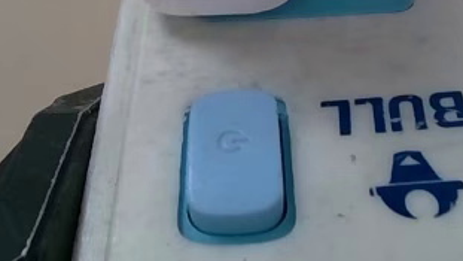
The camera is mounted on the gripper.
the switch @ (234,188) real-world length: 2 centimeters
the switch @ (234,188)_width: 1 centimeter
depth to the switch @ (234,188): 6 centimeters
